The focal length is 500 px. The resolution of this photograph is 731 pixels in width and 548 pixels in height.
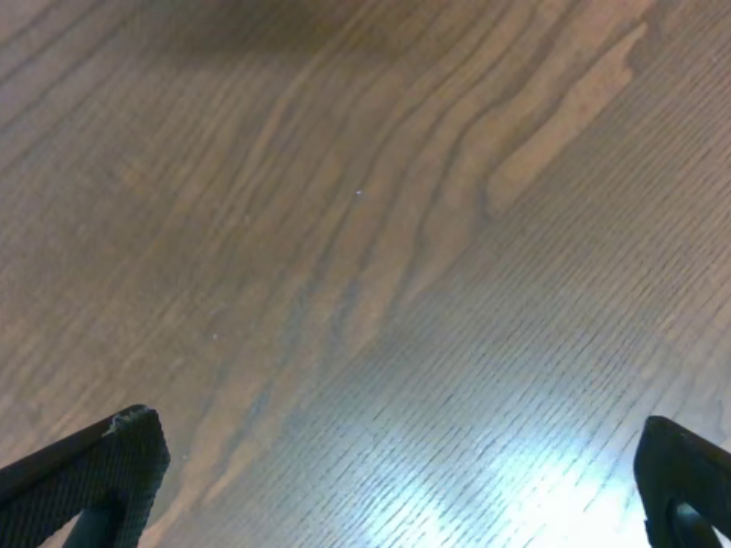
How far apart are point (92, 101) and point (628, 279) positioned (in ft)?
0.976

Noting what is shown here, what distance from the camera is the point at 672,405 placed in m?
0.264

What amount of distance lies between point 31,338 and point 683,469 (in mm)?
306

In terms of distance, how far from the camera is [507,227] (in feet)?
0.848

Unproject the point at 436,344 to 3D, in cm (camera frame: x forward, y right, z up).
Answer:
(26.6, 3.9, -3.8)

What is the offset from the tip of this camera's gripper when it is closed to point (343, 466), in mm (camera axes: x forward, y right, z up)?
(180, -17, -72)

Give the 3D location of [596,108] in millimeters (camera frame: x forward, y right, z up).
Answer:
(250, 121, 86)

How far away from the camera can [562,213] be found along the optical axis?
0.841ft

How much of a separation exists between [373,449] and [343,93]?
0.192 metres

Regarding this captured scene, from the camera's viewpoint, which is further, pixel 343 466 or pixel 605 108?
pixel 343 466

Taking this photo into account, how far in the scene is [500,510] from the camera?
0.899ft

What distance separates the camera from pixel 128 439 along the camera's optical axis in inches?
3.60

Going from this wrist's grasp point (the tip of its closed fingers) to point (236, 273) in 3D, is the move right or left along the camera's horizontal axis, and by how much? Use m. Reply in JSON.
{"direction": "left", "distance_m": 0.073}

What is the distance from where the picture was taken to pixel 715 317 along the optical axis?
25.8 centimetres

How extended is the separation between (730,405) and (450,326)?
0.538 feet

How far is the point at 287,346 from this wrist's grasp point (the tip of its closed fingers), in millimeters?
181

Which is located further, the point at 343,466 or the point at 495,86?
the point at 343,466

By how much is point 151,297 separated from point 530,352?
0.677 feet

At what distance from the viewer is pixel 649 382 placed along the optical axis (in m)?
0.263

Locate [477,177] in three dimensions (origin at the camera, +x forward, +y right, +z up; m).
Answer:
(0.257, 0.059, 0.051)

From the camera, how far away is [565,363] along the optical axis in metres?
0.264

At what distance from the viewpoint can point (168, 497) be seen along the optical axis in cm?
28.2

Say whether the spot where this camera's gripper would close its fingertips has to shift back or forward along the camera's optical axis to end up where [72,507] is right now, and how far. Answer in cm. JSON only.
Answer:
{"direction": "back", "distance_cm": 1.7}

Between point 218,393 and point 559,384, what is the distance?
187mm
